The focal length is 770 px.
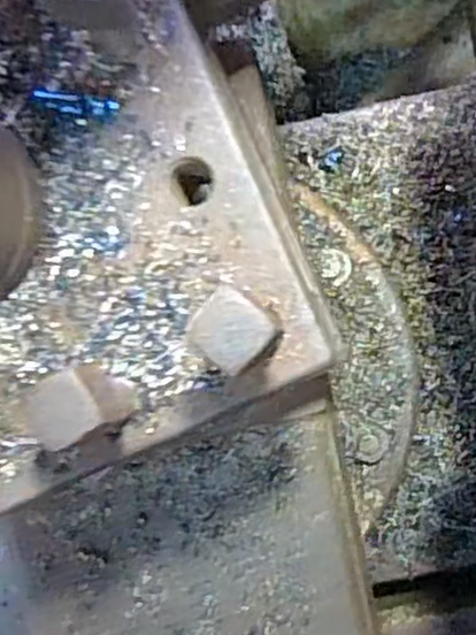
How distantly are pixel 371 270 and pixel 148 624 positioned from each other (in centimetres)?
17.5

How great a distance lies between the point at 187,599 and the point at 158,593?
1.2 cm

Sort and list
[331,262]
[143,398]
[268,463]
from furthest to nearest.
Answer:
[331,262] → [268,463] → [143,398]

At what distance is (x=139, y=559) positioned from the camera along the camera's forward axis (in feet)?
0.978

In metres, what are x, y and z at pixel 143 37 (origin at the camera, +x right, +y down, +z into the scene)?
(-0.020, -0.061, 0.184)

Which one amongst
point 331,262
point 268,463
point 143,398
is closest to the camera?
point 143,398

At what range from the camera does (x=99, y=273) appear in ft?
0.605

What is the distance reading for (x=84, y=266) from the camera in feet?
0.607

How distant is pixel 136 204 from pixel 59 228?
0.018m

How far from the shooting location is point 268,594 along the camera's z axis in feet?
0.943

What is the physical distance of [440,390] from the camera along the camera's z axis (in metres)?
0.342

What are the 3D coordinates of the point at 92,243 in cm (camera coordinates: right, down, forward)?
(-3.3, -1.6, 18.5)

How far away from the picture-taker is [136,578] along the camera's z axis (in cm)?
29.8

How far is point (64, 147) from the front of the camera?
186 mm

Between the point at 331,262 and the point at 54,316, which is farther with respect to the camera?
the point at 331,262

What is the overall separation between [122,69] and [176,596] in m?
0.197

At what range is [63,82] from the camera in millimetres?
187

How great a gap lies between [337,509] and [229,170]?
0.156 meters

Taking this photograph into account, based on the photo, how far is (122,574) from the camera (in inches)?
11.75

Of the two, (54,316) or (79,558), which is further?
(79,558)

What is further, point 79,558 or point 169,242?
point 79,558

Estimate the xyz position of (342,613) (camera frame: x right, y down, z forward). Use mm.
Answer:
(40, 115, 282)
